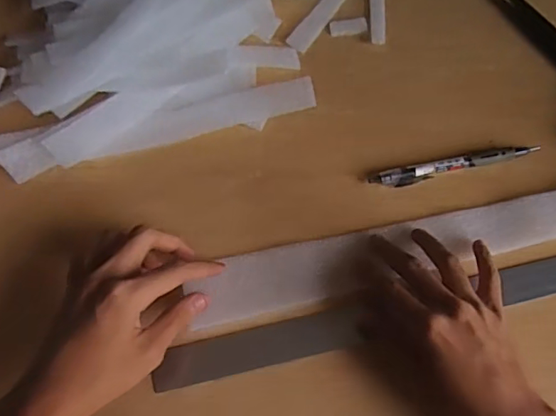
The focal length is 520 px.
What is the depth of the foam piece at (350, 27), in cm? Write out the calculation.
Edges: (328, 30), (367, 25)
True size across the view ≈ 3.7 cm
Size in pixels = sqrt((367 - 328)^2 + (30 - 25)^2) = 39 px
Depth = focal length * true size / size in pixels = 520 * 3.7 / 39 = 49.3 cm
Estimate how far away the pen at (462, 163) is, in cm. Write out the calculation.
Edges: (370, 182), (538, 147)
True size across the view ≈ 14.2 cm
Size in pixels = sqrt((538 - 370)^2 + (182 - 147)^2) = 172 px
Depth = focal length * true size / size in pixels = 520 * 14.2 / 172 = 42.9 cm
